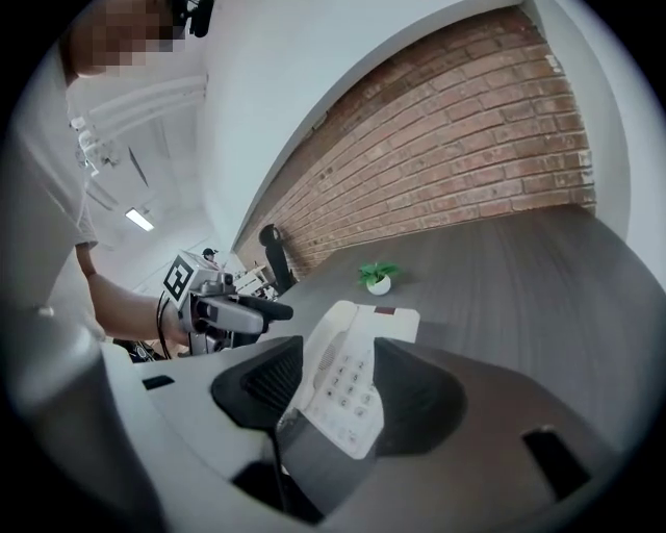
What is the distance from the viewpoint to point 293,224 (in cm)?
126.7

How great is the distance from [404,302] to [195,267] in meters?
0.391

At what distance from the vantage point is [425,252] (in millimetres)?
470

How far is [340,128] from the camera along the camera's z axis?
0.594 meters

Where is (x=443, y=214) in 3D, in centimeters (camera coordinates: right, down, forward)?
(42.1, -18.3, 54.3)

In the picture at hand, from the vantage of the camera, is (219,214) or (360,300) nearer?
(360,300)

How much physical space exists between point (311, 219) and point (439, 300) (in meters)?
0.970

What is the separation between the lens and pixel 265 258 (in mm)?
2302

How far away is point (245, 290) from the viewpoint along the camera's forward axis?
1837 millimetres

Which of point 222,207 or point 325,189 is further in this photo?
point 222,207

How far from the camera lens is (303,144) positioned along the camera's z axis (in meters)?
0.761

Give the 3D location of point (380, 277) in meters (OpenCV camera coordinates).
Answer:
(0.107, 0.041, 0.385)

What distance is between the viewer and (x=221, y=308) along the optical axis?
0.517 ft

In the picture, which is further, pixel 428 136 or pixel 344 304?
pixel 428 136

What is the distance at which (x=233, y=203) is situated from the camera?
5.263 ft

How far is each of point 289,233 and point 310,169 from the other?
0.689 meters

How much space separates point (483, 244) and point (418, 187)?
333 mm

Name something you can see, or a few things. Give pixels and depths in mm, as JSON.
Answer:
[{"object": "phone", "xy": [350, 375], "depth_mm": 191}]
